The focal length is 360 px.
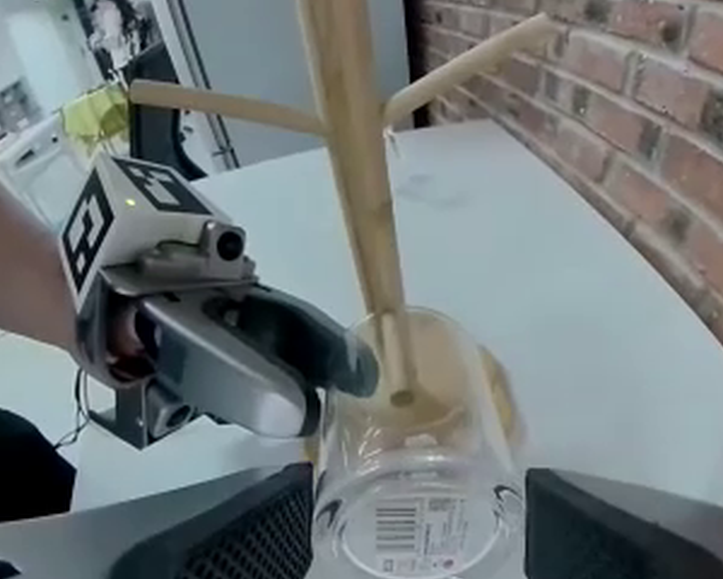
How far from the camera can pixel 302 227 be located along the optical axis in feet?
1.554

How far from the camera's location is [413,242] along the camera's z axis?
414mm

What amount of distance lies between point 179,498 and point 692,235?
41.8 cm

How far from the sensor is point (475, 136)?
590mm

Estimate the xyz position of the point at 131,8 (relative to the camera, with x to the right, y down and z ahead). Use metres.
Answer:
(-1.966, -2.271, 2.373)

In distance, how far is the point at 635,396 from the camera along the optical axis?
0.234 m

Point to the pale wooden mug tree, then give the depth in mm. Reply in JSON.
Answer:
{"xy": [343, 32], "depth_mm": 95}

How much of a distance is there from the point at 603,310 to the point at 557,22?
372 mm

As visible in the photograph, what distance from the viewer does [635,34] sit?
0.846ft

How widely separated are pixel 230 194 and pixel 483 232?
40.9 cm

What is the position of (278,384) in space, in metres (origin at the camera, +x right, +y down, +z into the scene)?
(-0.034, 0.039, 0.147)

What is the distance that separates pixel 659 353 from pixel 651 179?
18.6 centimetres

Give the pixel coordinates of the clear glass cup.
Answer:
(420, 394)

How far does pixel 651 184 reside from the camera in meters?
0.302

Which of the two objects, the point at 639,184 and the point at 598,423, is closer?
the point at 598,423

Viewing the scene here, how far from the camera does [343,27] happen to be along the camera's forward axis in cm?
9.4

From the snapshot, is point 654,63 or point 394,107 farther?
point 654,63

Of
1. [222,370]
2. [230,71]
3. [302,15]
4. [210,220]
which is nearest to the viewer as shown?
[302,15]

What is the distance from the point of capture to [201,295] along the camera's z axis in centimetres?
19.3
